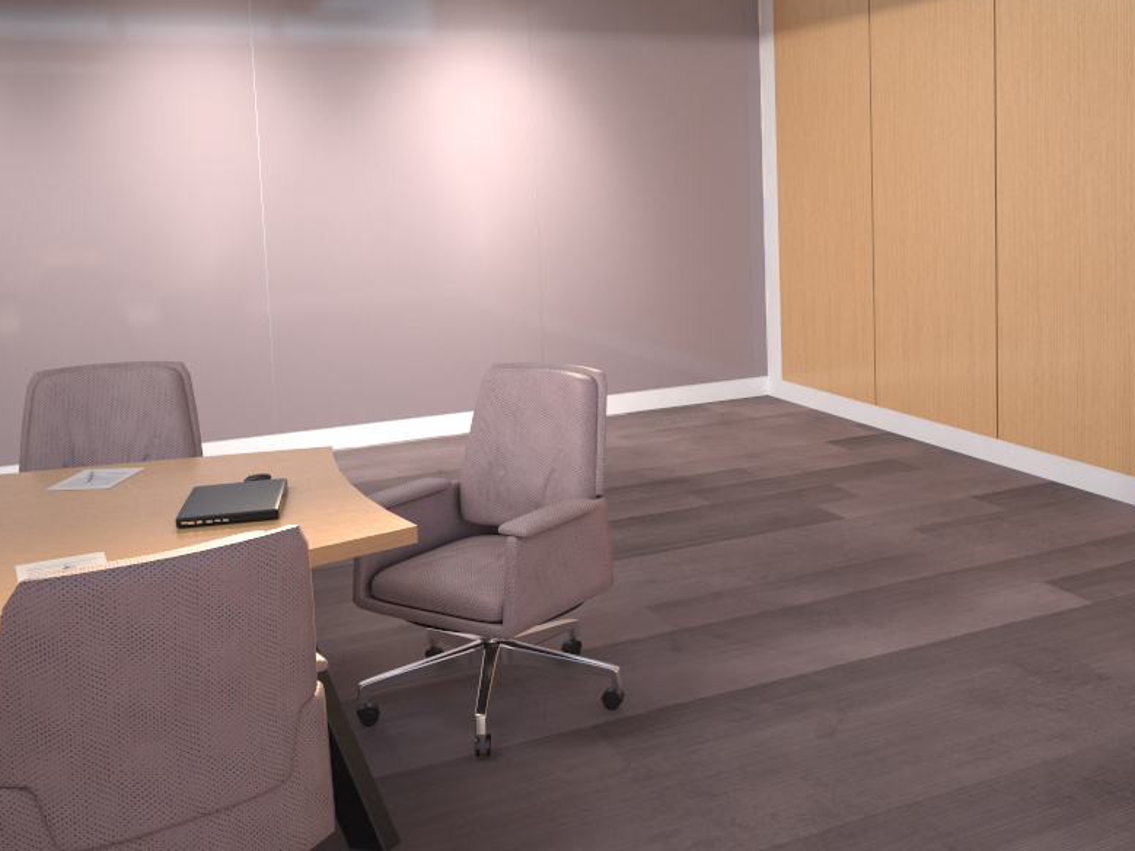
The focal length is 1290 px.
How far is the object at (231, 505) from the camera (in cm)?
317.2
